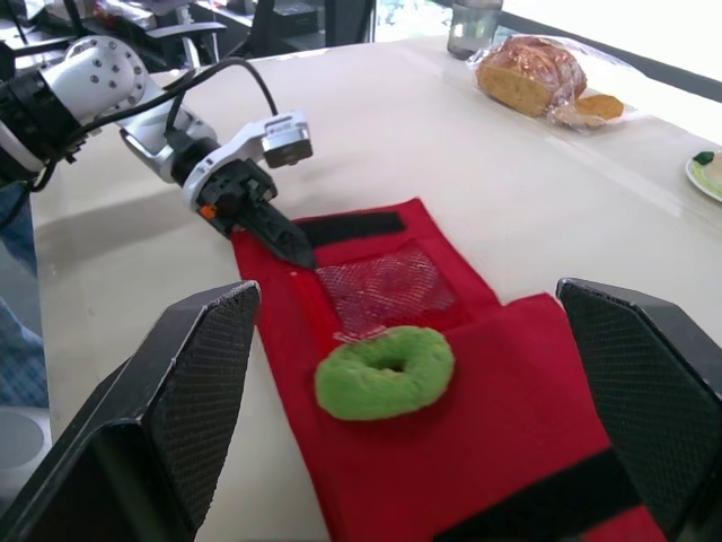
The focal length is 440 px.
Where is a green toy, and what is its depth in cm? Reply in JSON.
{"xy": [395, 373], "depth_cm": 24.9}
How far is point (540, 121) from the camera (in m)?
0.58
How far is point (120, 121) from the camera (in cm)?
35.6
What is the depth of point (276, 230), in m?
0.37
